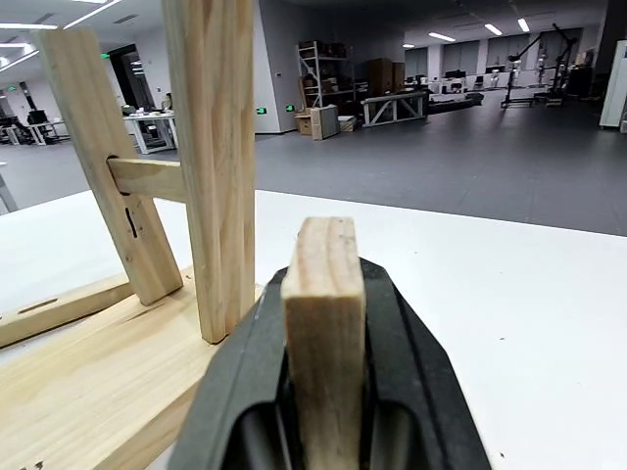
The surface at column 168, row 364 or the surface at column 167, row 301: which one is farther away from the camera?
The surface at column 167, row 301.
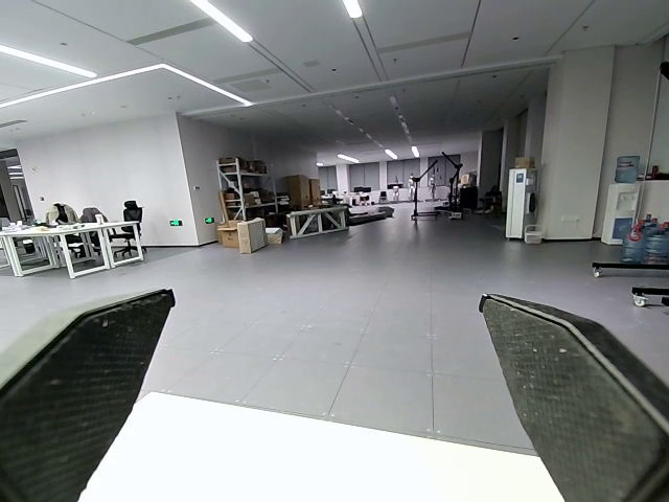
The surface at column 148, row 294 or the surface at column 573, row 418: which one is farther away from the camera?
The surface at column 148, row 294.
